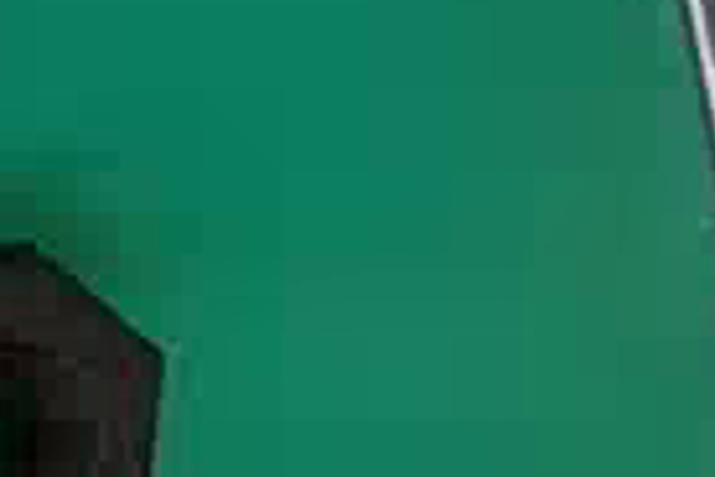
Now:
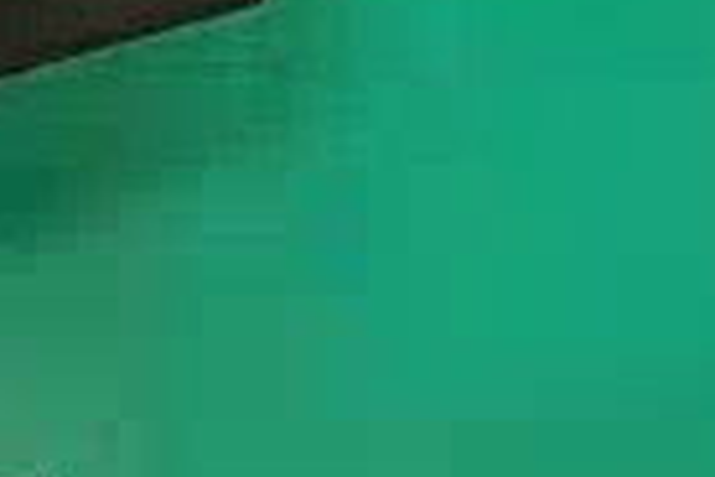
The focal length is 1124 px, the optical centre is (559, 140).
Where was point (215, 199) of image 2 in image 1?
out of view
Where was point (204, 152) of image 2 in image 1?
out of view
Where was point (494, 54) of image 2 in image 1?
out of view
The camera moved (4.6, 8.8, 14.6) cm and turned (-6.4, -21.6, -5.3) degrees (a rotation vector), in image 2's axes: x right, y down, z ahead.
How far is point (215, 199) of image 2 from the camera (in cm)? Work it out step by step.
In image 1: out of view, so can't triangulate
Depth by eye ≈ 21.6 cm
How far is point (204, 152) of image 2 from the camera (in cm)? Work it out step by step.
In image 1: out of view, so can't triangulate
Depth by eye ≈ 21.4 cm
